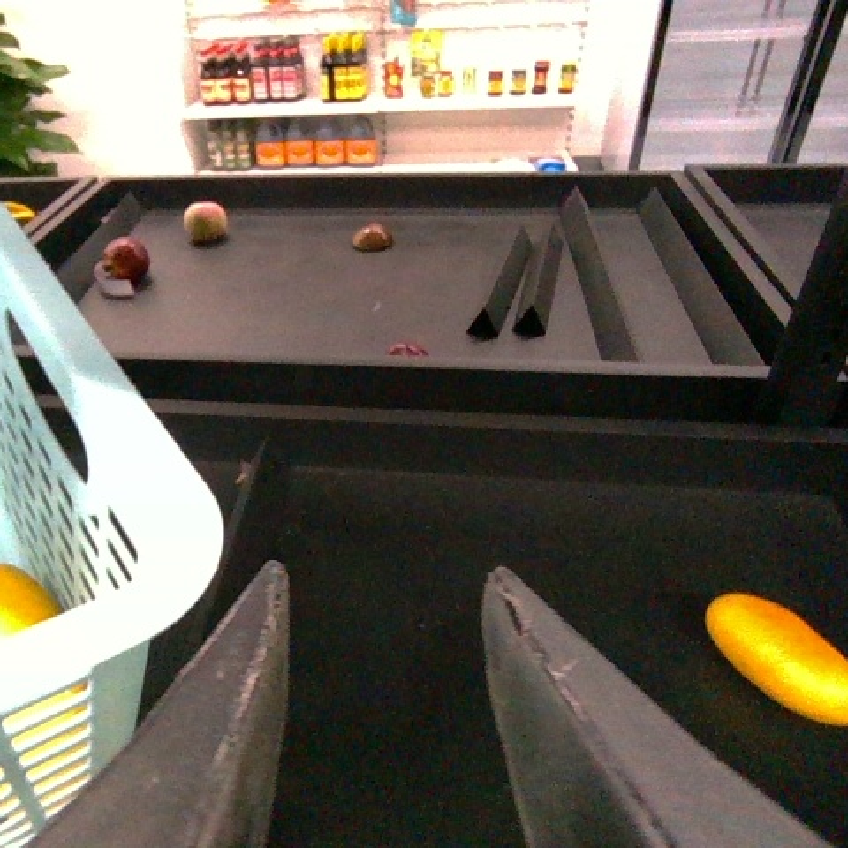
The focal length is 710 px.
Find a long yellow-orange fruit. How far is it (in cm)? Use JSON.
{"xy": [790, 658], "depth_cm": 52.6}
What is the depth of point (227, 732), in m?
0.067
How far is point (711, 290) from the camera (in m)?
1.002
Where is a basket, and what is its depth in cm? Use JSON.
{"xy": [140, 486], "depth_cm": 20.8}
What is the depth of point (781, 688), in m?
0.525
